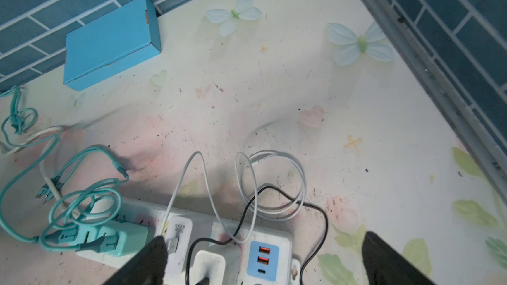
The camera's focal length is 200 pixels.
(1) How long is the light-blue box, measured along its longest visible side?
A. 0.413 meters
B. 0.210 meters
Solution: B
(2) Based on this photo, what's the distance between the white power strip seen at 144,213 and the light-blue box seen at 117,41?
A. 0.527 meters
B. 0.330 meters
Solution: B
